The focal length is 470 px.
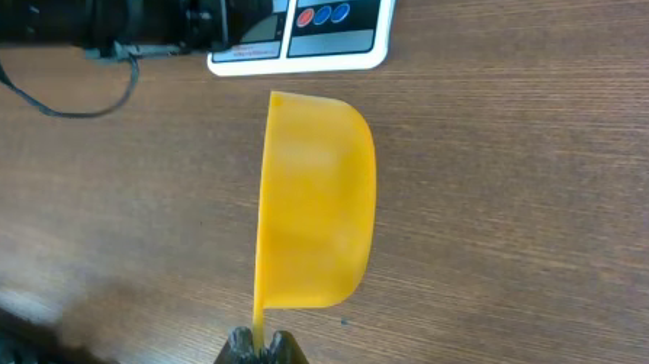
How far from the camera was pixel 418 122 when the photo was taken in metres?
0.311

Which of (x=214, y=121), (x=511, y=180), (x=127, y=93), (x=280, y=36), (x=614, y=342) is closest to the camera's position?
(x=614, y=342)

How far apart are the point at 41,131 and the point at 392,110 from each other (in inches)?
15.60

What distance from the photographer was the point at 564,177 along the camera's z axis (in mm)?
267

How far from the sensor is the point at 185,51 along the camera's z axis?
0.257 meters

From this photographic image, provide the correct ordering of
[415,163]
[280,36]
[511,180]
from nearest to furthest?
[511,180]
[415,163]
[280,36]

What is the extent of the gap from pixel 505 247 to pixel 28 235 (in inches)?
17.11

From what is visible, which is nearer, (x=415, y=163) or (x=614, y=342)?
(x=614, y=342)

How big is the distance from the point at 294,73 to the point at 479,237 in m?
0.184

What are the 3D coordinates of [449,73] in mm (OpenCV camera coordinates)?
(79, -70, 313)

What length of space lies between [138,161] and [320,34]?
7.77 inches

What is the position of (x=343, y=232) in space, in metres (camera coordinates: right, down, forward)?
(0.004, 0.012, 0.113)

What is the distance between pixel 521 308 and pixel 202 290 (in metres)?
0.208

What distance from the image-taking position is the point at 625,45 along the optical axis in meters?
0.276

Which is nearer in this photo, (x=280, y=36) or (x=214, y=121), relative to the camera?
(x=280, y=36)

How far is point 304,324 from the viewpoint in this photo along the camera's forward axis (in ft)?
0.984

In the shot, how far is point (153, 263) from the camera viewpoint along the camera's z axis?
1.198ft

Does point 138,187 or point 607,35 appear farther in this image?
point 138,187

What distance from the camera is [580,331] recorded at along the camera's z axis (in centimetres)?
24.3

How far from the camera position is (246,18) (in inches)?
9.47

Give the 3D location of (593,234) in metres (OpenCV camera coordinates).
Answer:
(0.134, 0.026, 0.254)

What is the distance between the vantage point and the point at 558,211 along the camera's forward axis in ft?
0.865

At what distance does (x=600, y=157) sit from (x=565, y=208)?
0.032m
